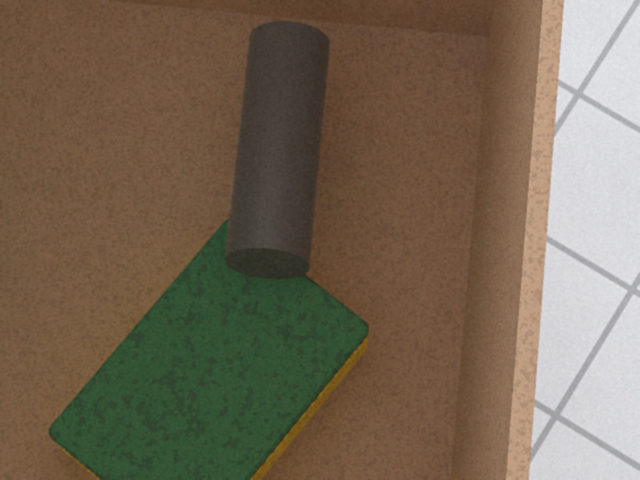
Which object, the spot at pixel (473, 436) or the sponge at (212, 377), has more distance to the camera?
the sponge at (212, 377)

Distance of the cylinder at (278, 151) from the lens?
approximately 0.57 m

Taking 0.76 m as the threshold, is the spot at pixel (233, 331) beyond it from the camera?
no

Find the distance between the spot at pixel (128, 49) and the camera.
approximately 0.64 m

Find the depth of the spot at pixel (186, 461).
approximately 0.57 m

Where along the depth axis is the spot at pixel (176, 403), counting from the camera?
approximately 0.57 m

